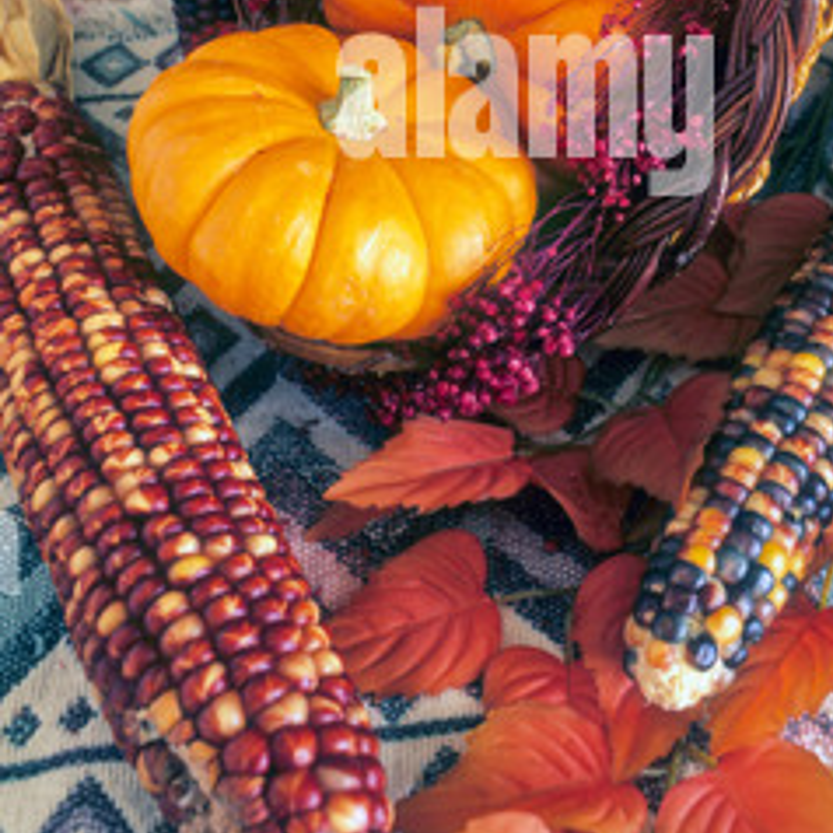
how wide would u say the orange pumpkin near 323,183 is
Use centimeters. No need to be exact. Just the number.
9

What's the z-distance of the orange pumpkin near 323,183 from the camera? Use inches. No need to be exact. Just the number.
19

